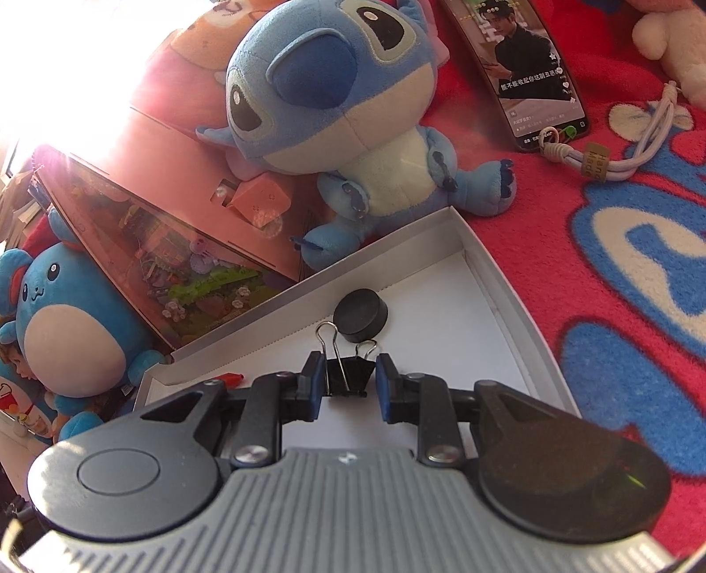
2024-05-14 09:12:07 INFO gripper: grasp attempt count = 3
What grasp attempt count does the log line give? 3 attempts
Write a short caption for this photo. Gripper working among plush toys
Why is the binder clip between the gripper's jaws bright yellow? The binder clip is black, not yellow.
between the black binder clip @ (349,375) and the surface at (482,36) which is further from camera the surface at (482,36)
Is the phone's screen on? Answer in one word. Yes
Which is more close to camera, the red blanket @ (618,265) or the black puck @ (361,315)? the red blanket
For this image, determine the depth of the box @ (508,291). A rough figure will do. 0.12 meters
